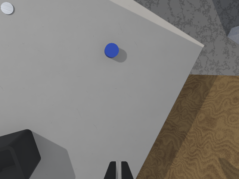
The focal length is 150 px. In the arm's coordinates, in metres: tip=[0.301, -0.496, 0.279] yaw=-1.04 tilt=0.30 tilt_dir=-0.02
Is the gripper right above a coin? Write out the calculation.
Coin: at (7, 8)
Going straight down, the gripper lands at: (101, 100)
Error right in the image ≈ -0.186 m
Error up in the image ≈ 0.191 m
Image right, in the arm's axes = (cos(yaw), sin(yaw)) = (cos(-1.04), sin(-1.04)) = (0.506, -0.862)
Image up, in the arm's axes = (-sin(yaw), cos(yaw)) = (0.862, 0.506)
Move = error right × image right + error up × image up = -0.186 × (0.506, -0.862) + 0.191 × (0.862, 0.506) = (0.071, 0.257) m
Goal = tip + move = (0.301, -0.496) + (0.071, 0.257) = (0.372, -0.239) m
Length of the move = √(0.071² + 0.257²) = 0.267 m
Lined up (within 0.02 m)? 0.267 ≥ 0.02, so no
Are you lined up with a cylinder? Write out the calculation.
Cylinder: at (111, 50)
Going straight down, the gripper lands at: (101, 100)
Error right in the image ≈ 0.020 m
Error up in the image ≈ 0.111 m
Image right, in the arm's axes = (cos(yaw), sin(yaw)) = (cos(-1.04), sin(-1.04)) = (0.506, -0.862)
Image up, in the arm's axes = (-sin(yaw), cos(yaw)) = (0.862, 0.506)
Move = error right × image right + error up × image up = 0.020 × (0.506, -0.862) + 0.111 × (0.862, 0.506) = (0.106, 0.039) m
Goal = tip + move = (0.301, -0.496) + (0.106, 0.039) = (0.407, -0.457) m
Length of the move = √(0.106² + 0.039²) = 0.113 m
Lined up (within 0.02 m)? 0.113 ≥ 0.02, so no
